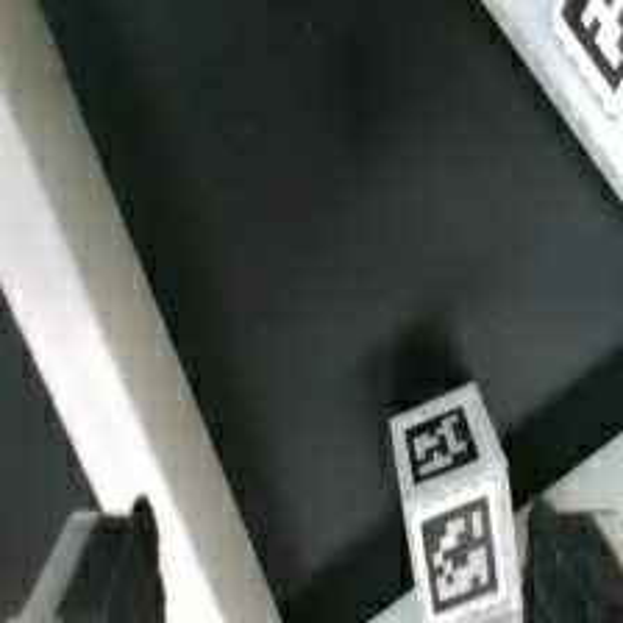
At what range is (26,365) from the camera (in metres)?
0.157

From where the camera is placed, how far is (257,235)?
0.480ft

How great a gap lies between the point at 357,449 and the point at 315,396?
0.063ft

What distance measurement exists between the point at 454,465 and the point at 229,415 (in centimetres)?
7.8

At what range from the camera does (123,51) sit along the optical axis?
5.36 inches

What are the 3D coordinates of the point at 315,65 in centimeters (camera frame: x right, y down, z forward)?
(0.0, -4.2, 13.5)

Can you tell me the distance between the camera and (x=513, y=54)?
133 mm

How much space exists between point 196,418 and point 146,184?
0.157 feet

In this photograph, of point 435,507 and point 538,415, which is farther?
point 538,415

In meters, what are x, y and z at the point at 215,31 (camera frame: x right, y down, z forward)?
(-0.031, -0.047, 0.134)

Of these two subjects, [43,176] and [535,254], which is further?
[535,254]

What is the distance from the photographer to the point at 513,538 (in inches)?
5.16

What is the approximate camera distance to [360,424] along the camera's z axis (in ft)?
0.521

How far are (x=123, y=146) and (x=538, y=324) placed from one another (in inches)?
5.56

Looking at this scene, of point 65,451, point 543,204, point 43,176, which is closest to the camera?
point 43,176

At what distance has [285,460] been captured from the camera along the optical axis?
16.2 cm

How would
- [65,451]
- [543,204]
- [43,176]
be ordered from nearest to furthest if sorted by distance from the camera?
[43,176], [543,204], [65,451]

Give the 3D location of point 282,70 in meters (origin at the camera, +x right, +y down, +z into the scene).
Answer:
(-0.010, -0.041, 0.136)

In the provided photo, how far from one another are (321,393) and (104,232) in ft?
0.250

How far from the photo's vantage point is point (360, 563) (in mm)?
170

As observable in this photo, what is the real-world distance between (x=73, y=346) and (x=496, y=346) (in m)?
0.132

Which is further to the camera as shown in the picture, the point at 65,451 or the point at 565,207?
the point at 65,451

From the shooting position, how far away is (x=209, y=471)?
0.154 metres
